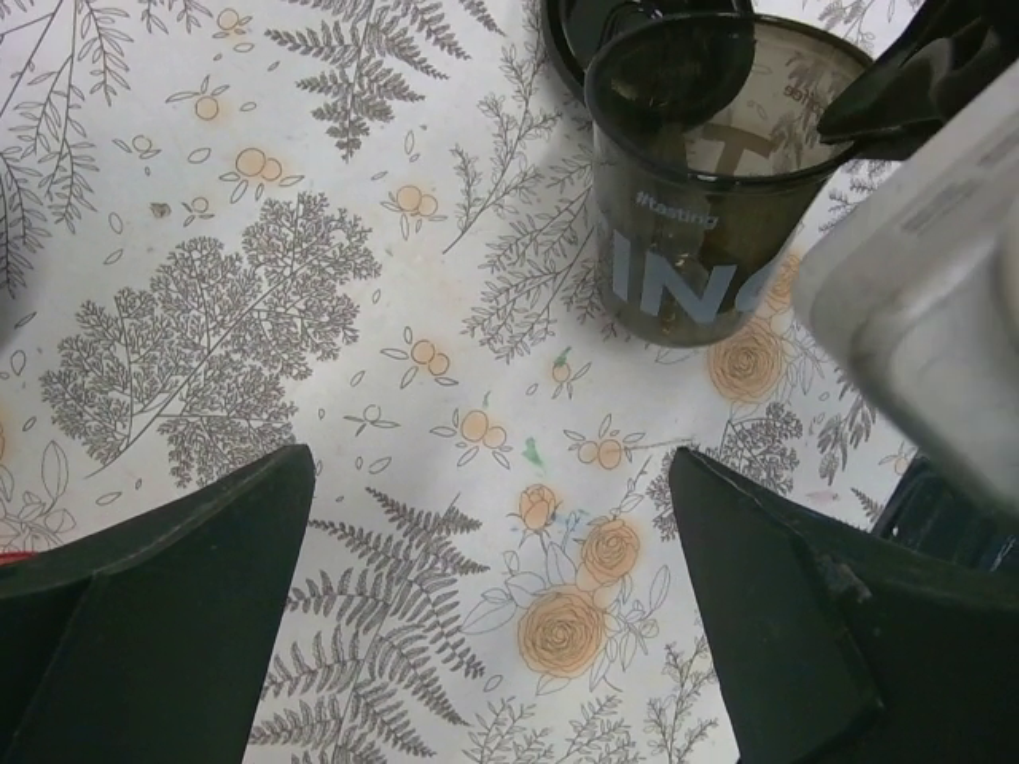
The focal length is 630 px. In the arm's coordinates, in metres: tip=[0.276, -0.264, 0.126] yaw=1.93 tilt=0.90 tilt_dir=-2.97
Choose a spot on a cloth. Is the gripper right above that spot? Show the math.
Cloth: at (295, 222)
Where the gripper would land: (432, 432)
Error right in the picture ≈ -0.054 m
Error up in the picture ≈ 0.080 m
Picture right, in the arm's axes = (cos(yaw), sin(yaw)) = (cos(1.93), sin(1.93)) = (-0.352, 0.936)
Picture up, in the arm's axes = (-sin(yaw), cos(yaw)) = (-0.936, -0.352)
Move = error right × picture right + error up × picture up = -0.054 × (-0.352, 0.936) + 0.080 × (-0.936, -0.352) = (-0.056, -0.079) m
New position = tip + move = (0.276, -0.264) + (-0.056, -0.079) = (0.220, -0.343) m
Distance to move = √((-0.056)² + (-0.079)²) = 0.097 m
Lined up (within 0.02 m)? 0.097 ≥ 0.02, so no
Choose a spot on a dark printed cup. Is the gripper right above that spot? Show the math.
Dark printed cup: at (706, 102)
Where the gripper would land: (432, 432)
Error right in the picture ≈ 0.083 m
Error up in the picture ≈ 0.115 m
Picture right, in the arm's axes = (cos(yaw), sin(yaw)) = (cos(1.93), sin(1.93)) = (-0.352, 0.936)
Picture up, in the arm's axes = (-sin(yaw), cos(yaw)) = (-0.936, -0.352)
Move = error right × picture right + error up × picture up = 0.083 × (-0.352, 0.936) + 0.115 × (-0.936, -0.352) = (-0.137, 0.037) m
New position = tip + move = (0.276, -0.264) + (-0.137, 0.037) = (0.139, -0.227) m
Distance to move = √((-0.137)² + 0.037²) = 0.142 m
Lined up (within 0.02 m)? 0.142 ≥ 0.02, so no
